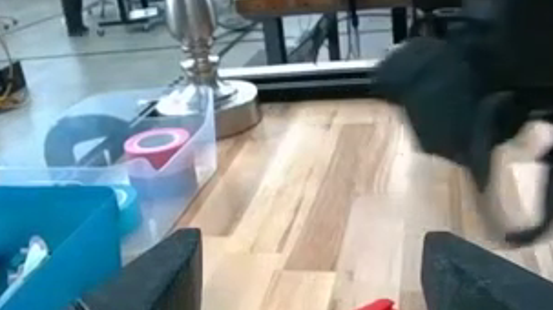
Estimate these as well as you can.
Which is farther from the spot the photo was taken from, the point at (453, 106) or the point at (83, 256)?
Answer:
the point at (83, 256)
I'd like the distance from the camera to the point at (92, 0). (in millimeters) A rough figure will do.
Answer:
5868 mm
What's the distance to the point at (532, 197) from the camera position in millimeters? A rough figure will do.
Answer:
487 mm
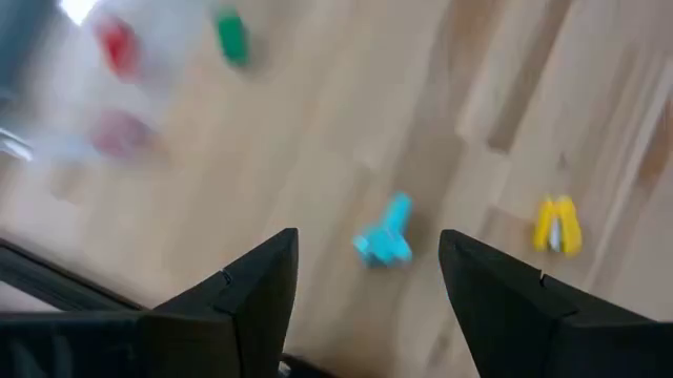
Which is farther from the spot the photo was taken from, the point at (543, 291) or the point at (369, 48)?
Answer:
the point at (369, 48)
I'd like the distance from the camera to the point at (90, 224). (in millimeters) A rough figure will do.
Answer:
273 mm
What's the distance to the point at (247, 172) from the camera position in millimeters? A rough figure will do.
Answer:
268 mm
